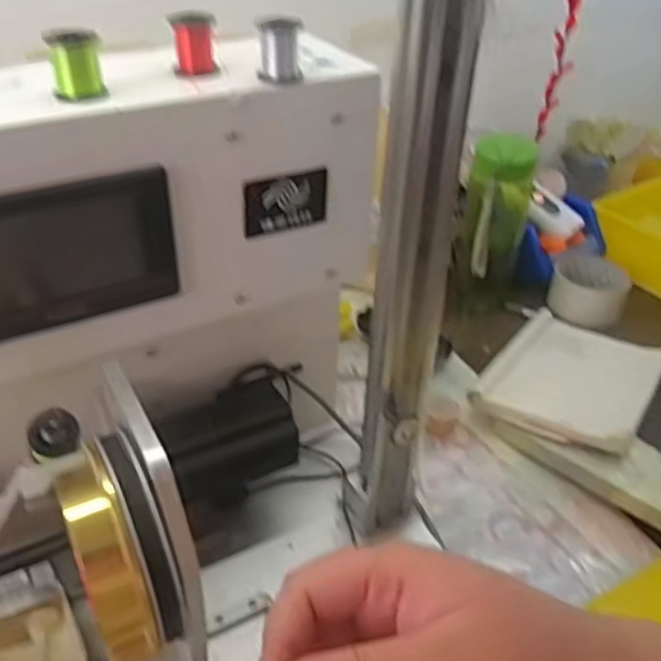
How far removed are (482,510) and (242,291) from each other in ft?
0.938

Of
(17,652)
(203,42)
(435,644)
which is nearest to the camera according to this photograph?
(435,644)

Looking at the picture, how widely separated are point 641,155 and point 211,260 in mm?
700

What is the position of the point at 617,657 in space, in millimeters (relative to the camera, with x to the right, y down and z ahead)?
(95, 108, 231)

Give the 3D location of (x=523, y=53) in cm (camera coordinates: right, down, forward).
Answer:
(32.3, -46.4, 117.1)

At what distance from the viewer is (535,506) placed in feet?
1.924

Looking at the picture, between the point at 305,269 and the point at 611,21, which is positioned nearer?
the point at 305,269

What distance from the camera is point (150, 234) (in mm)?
406

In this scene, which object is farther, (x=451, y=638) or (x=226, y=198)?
(x=226, y=198)

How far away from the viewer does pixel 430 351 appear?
0.464m

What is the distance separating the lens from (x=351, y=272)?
50.2 cm

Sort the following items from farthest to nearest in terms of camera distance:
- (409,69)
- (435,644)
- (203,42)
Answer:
(203,42) → (409,69) → (435,644)

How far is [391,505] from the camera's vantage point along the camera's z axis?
21.43 inches

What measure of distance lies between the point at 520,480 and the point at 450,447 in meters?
0.073

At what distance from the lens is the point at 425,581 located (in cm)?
23.4

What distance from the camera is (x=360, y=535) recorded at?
539 millimetres

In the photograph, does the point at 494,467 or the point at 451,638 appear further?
the point at 494,467

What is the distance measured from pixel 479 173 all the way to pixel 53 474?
53.4 centimetres

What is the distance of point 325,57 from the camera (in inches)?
17.51

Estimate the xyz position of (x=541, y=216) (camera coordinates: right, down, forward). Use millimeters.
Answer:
(246, -134, 817)

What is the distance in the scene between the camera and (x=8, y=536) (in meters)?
0.504

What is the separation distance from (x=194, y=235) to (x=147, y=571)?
0.638 feet

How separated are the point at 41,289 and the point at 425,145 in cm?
22.5
